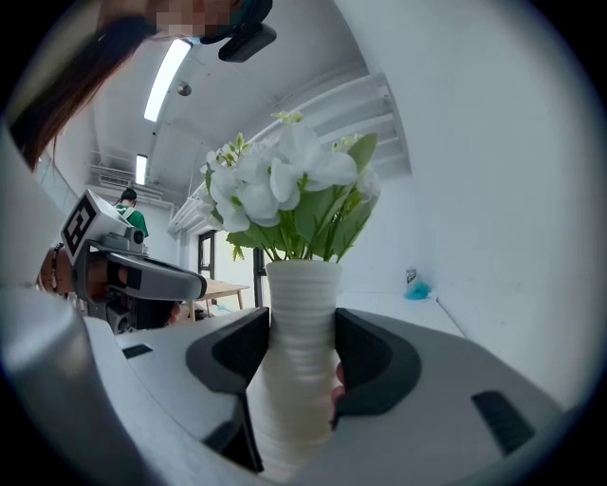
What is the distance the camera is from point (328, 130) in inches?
34.88

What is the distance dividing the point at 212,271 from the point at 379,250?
2733mm

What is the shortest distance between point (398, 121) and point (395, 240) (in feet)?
2.43

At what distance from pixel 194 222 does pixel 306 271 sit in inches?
130.67

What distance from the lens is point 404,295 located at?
0.76 meters

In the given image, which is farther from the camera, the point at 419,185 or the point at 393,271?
the point at 393,271

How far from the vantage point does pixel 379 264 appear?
0.90 m

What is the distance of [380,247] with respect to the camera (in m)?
0.90

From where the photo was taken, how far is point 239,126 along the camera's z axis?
5.466 ft

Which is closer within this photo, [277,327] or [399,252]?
[277,327]

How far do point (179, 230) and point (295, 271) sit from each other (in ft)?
13.38

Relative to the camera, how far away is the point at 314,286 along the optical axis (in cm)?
8.8

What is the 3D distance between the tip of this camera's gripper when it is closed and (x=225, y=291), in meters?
1.40

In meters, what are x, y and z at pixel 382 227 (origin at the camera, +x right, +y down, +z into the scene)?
(0.531, -0.074, 0.901)

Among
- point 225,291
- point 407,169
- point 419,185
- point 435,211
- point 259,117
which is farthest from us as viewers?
point 259,117

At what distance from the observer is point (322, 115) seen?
29.94 inches

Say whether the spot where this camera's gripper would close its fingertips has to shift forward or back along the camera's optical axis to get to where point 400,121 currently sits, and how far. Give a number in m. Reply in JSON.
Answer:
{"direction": "forward", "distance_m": 0.459}

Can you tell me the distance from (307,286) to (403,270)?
98.2cm

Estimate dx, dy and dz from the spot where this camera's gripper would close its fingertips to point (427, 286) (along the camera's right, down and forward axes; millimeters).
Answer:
(726, 228, 558)

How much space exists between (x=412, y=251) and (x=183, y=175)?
12.665ft

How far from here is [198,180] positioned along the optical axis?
8.548ft

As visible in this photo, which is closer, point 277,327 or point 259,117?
point 277,327

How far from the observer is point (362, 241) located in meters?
0.97

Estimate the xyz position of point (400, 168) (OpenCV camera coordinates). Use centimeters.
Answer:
(67.7, -49.2, 83.8)

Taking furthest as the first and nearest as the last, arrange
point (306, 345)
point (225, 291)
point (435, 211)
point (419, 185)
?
point (225, 291)
point (419, 185)
point (435, 211)
point (306, 345)

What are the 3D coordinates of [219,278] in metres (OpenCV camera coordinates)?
(-1.512, 0.717, 2.274)

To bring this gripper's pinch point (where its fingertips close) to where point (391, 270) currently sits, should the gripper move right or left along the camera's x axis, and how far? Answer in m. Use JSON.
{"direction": "right", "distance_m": 0.582}
